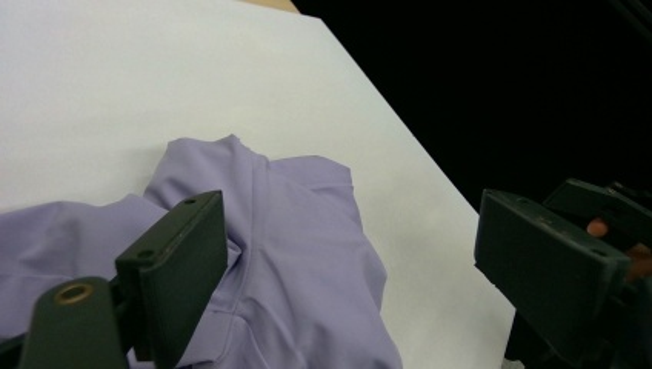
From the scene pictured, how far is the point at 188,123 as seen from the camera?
0.259 metres

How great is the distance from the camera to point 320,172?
0.751 feet

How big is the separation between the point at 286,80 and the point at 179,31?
0.120 m

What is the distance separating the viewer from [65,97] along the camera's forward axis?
0.210 metres

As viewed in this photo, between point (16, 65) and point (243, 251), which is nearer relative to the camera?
point (243, 251)

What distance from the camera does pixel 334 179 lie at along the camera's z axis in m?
0.229

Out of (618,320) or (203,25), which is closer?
(618,320)

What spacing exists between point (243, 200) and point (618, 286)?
0.491 feet

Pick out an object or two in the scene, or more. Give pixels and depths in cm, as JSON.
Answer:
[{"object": "cloth", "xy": [292, 260], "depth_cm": 16.0}]

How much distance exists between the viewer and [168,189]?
175 millimetres

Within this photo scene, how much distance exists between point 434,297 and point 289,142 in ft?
0.671

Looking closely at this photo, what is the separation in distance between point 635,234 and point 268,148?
0.286 metres

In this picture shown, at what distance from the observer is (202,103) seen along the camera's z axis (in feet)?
0.921

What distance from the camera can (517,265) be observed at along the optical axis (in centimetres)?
7.8

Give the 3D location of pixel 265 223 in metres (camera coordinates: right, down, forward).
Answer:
(-0.031, 0.020, 0.172)

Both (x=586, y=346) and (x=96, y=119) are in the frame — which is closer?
(x=586, y=346)

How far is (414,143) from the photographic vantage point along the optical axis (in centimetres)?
50.0

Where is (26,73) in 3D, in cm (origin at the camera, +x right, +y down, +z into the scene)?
(-18.4, -6.9, 20.4)
